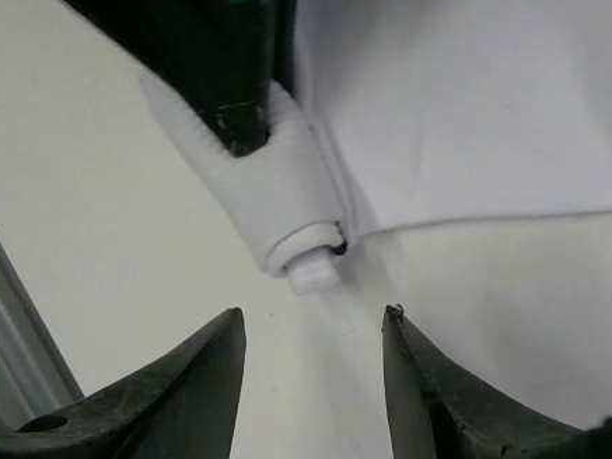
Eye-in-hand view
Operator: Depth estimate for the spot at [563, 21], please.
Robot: Around 16.0cm
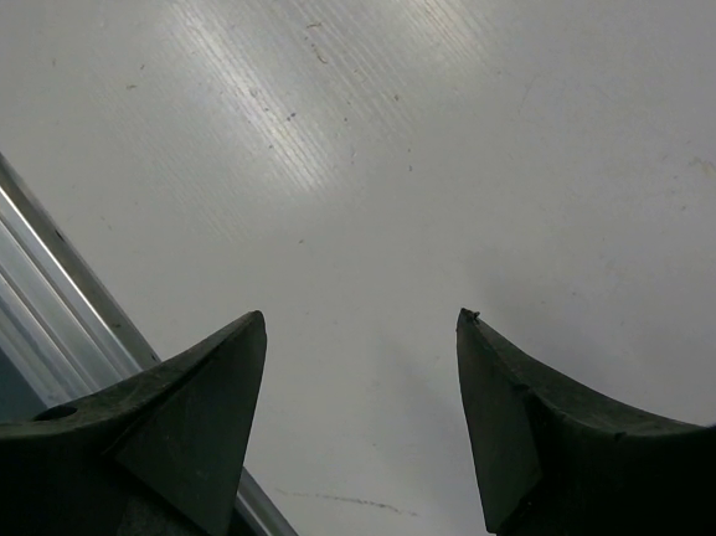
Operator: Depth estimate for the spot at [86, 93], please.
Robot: Around 31.7cm
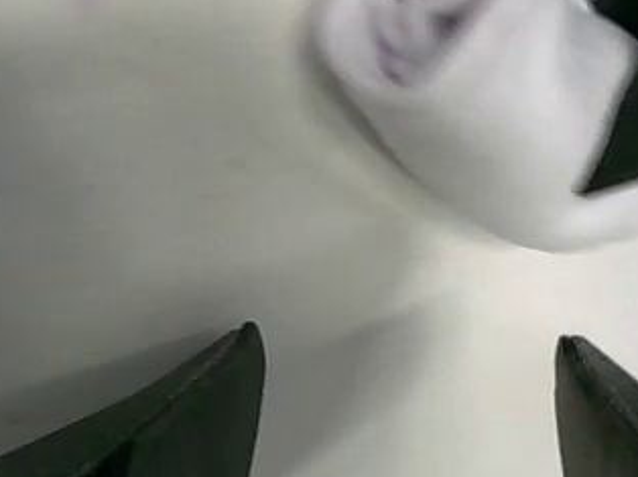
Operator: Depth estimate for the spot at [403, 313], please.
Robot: Around 18.6cm
